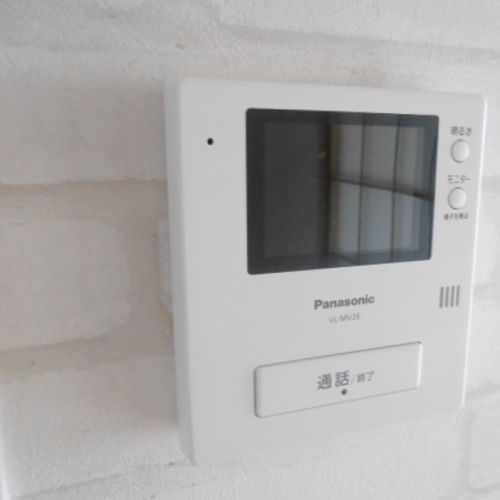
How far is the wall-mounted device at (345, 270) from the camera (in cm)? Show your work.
Edges: (252, 81), (252, 454)
Real size ~ 16.5 cm
Size in pixels = 454 - 81 = 373 px
Focal length ~ 570 px
Distance from the camera = focal length * real size / size in pixels = 570 * 16.5 / 373 = 25.2 cm
